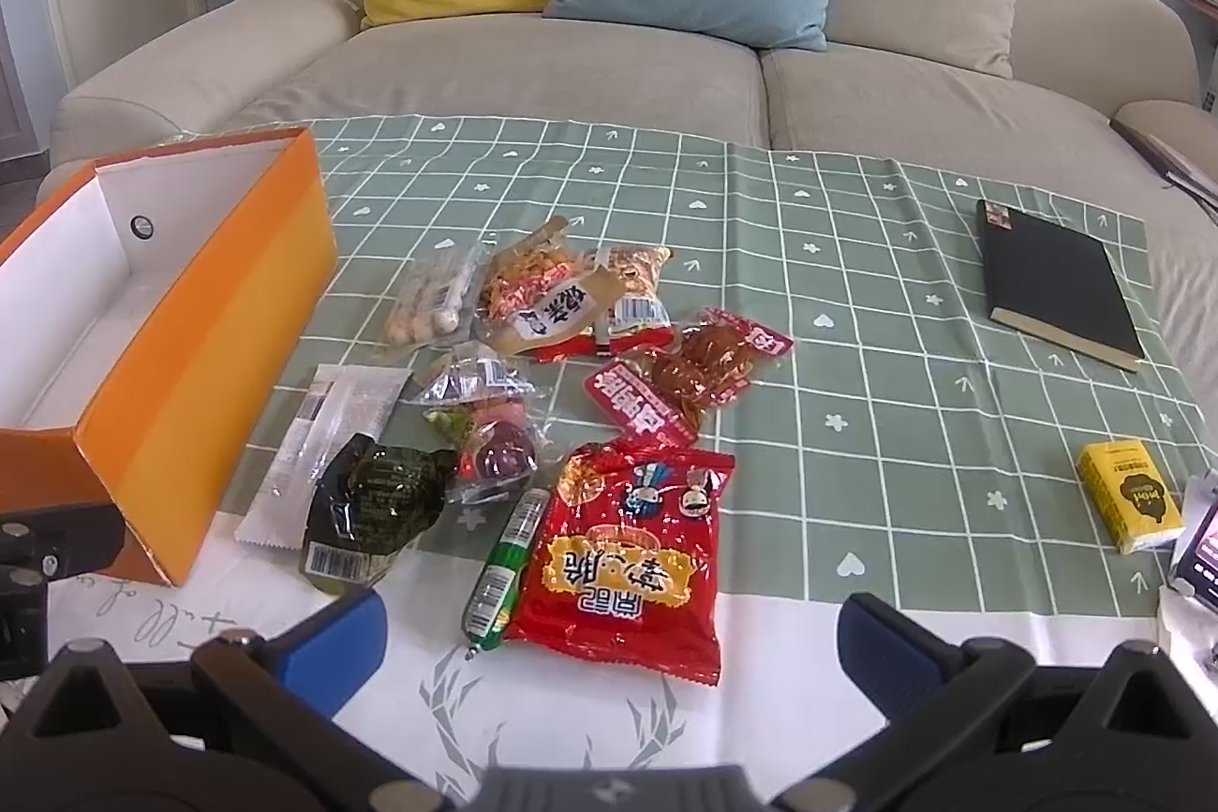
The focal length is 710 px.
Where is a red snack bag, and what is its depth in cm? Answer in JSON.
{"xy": [622, 575], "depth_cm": 29.9}
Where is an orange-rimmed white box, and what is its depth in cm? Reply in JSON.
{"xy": [70, 343], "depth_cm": 43.0}
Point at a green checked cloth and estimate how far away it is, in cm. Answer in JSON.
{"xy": [908, 452], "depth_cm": 38.8}
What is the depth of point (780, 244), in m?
0.539
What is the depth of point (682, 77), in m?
0.803
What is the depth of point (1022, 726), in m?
0.076
